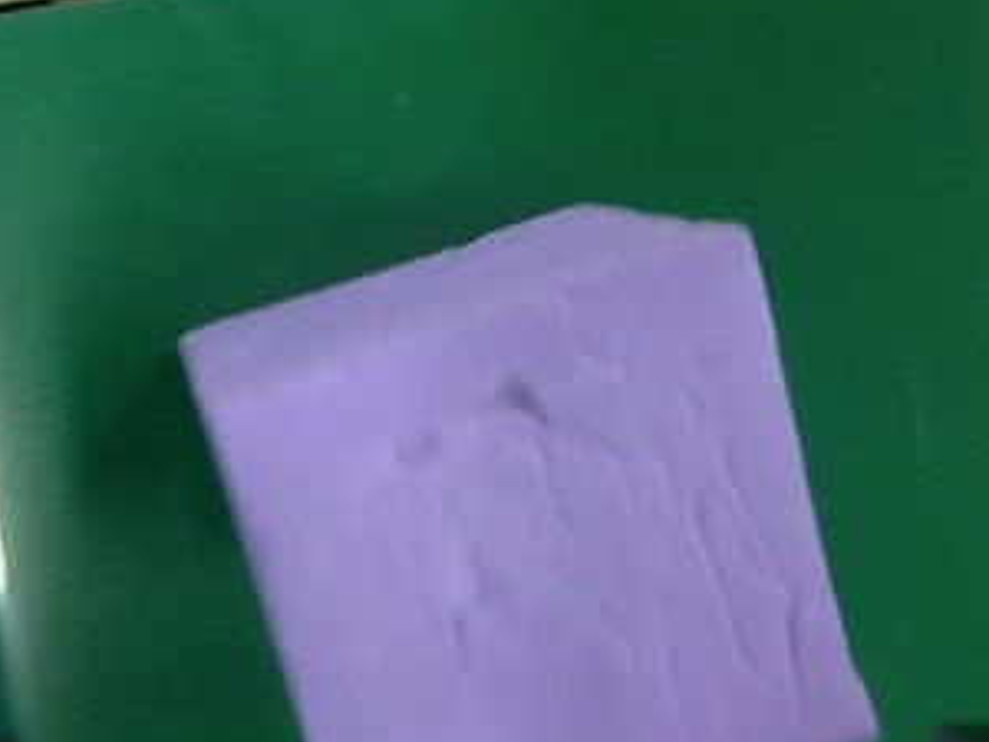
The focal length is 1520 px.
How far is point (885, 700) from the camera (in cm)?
21.8
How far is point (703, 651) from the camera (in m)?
0.16
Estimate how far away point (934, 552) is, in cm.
21.8
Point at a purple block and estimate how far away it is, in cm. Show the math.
Pixel: (535, 539)
Edge pixels: (273, 629), (803, 467)
Size in pixels = √((803 - 273)² + (629 - 467)²) = 554 px
Real size ≈ 6.0 cm
Depth = focal length × real size / size in pixels = 1520 × 6.0 / 554 = 16.5 cm
